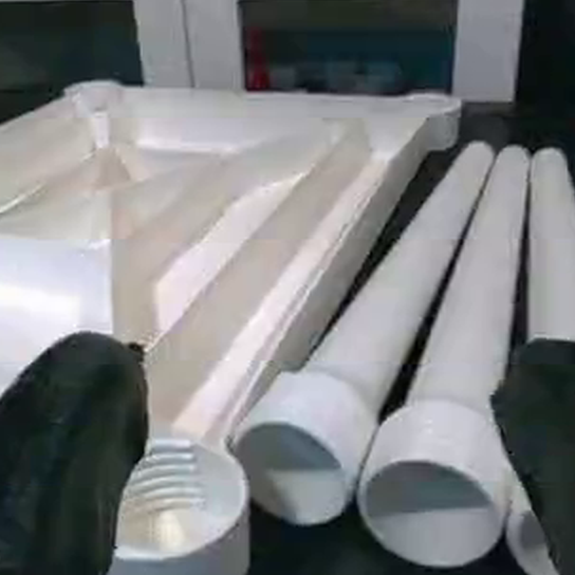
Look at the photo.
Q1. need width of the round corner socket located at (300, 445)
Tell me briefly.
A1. Close to 47 mm.

